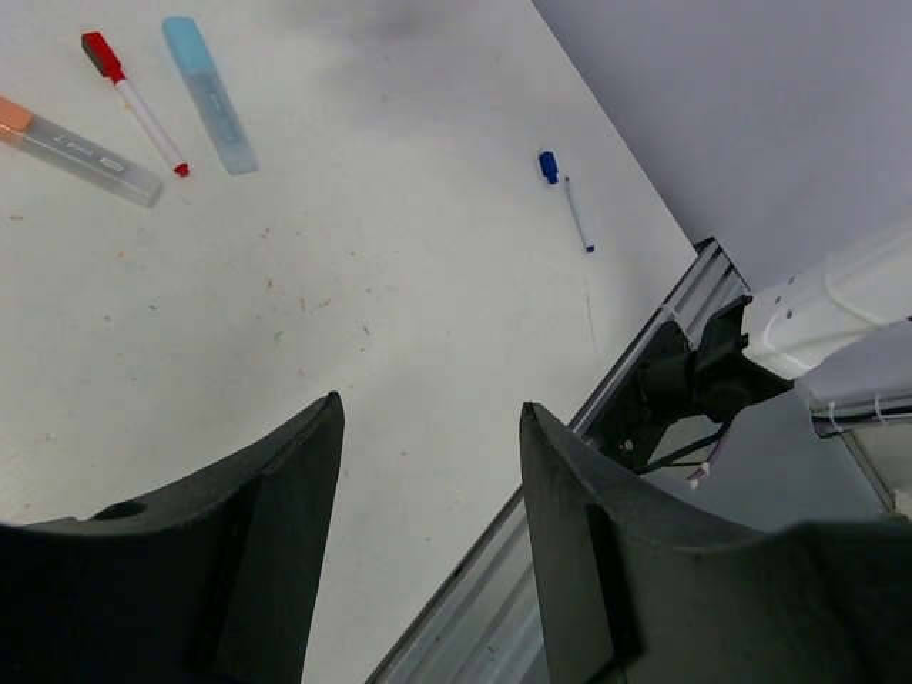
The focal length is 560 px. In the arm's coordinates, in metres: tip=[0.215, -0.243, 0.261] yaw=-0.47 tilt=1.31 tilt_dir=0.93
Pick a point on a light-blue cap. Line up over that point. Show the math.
Light-blue cap: at (191, 56)
Where the gripper would land: (230, 496)
Error right in the picture ≈ -0.080 m
Error up in the picture ≈ 0.299 m
Picture right, in the arm's axes = (cos(yaw), sin(yaw)) = (cos(-0.47), sin(-0.47)) = (0.892, -0.453)
Picture up, in the arm's axes = (-sin(yaw), cos(yaw)) = (0.453, 0.892)
Move = error right × picture right + error up × picture up = -0.080 × (0.892, -0.453) + 0.299 × (0.453, 0.892) = (0.064, 0.303) m
Target = tip + move = (0.215, -0.243) + (0.064, 0.303) = (0.279, 0.060) m
Distance to move = √(0.064² + 0.303²) = 0.310 m
Lined up already (within 0.02 m)? 0.310 ≥ 0.02, so no
